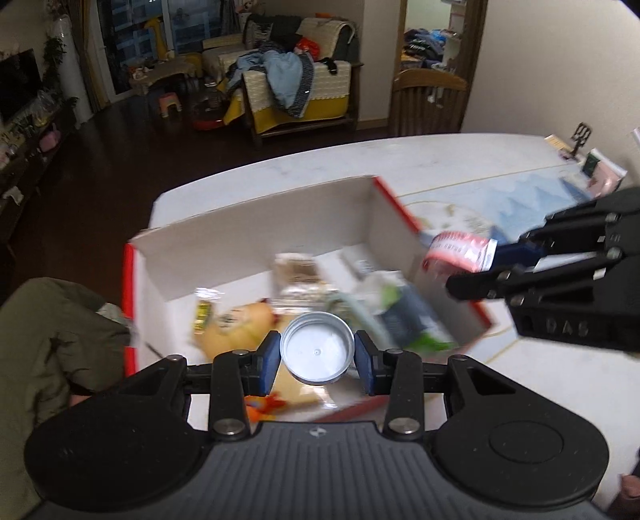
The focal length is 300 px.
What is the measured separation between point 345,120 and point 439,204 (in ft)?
5.84

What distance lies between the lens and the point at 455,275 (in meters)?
0.17

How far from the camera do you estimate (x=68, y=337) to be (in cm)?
37.9

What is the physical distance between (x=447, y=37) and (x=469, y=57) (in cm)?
55.4

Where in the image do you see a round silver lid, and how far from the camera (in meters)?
(317,348), 0.156 meters

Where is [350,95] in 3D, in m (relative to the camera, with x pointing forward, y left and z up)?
(1.877, -0.237, 1.220)

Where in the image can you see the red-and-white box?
(256, 236)

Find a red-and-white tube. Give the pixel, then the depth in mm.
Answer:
[459,249], 172 mm

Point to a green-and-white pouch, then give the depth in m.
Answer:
[407, 315], 0.253 m

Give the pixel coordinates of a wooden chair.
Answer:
(430, 102)

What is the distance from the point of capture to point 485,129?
1.10m

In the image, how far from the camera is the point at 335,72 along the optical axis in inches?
64.10

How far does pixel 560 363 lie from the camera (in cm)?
28.2

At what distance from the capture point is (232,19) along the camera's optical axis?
3.11 meters

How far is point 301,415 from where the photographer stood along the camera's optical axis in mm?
260

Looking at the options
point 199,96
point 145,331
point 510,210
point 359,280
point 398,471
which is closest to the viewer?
point 398,471

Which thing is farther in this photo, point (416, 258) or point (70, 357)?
point (70, 357)

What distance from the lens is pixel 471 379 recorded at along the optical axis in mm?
81

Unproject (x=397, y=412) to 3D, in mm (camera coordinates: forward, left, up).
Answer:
(65, -20, -35)

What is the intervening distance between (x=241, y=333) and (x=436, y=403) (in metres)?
0.21

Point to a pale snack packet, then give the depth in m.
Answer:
(298, 274), 0.323 m

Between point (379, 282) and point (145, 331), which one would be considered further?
point (379, 282)

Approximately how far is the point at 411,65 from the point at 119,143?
10.686 feet
